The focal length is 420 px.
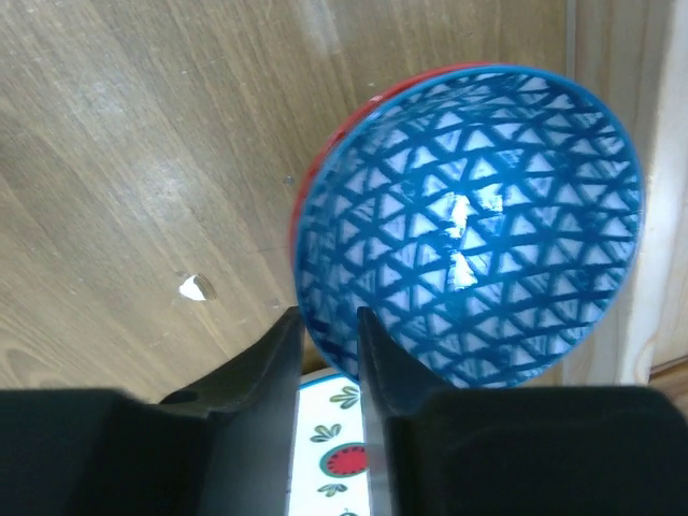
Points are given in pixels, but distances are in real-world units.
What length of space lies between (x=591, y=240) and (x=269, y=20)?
0.464 ft

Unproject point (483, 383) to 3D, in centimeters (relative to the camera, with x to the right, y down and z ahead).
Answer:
(5.3, 4.7, 16.2)

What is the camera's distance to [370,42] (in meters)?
0.160

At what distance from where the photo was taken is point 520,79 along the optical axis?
0.115 m

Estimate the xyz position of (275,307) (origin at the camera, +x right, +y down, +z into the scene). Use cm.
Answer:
(-3.7, 2.5, 21.9)

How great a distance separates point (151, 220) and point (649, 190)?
202mm

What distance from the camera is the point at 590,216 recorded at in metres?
0.151

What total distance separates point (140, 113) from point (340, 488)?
0.279 meters

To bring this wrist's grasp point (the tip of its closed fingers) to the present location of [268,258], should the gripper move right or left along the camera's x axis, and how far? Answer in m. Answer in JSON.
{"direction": "left", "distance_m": 0.032}

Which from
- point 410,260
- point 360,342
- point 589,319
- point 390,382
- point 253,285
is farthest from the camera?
point 253,285

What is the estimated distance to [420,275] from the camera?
182 mm

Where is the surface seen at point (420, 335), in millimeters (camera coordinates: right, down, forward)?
(31, 32, 176)

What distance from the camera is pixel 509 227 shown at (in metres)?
0.175

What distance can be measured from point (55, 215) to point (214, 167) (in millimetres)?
68

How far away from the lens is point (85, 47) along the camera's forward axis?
14.4 cm

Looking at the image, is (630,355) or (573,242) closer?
(573,242)

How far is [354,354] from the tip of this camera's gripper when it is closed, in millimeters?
16

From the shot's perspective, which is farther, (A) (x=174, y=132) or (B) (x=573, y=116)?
(A) (x=174, y=132)

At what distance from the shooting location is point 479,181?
0.169m

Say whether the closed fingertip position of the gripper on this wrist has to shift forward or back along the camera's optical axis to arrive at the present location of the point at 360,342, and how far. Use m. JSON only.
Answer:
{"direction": "back", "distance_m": 0.030}

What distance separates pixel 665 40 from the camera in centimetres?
13.2

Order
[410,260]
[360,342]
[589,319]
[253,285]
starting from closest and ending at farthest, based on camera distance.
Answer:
[360,342], [589,319], [410,260], [253,285]

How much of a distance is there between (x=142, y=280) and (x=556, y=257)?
180 millimetres

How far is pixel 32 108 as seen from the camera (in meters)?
0.150

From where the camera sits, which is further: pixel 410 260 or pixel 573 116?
pixel 410 260

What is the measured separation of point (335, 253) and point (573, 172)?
0.090 metres

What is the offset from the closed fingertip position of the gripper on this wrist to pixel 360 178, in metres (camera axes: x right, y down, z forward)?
(0.011, -0.050, 0.007)
